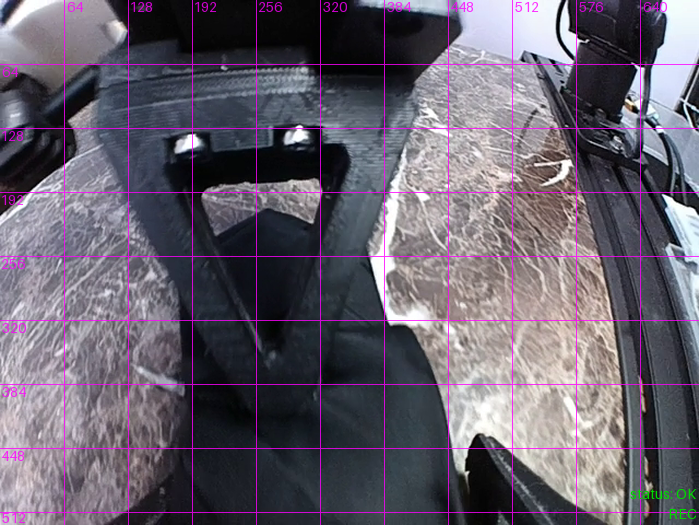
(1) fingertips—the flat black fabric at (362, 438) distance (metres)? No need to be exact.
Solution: 0.01
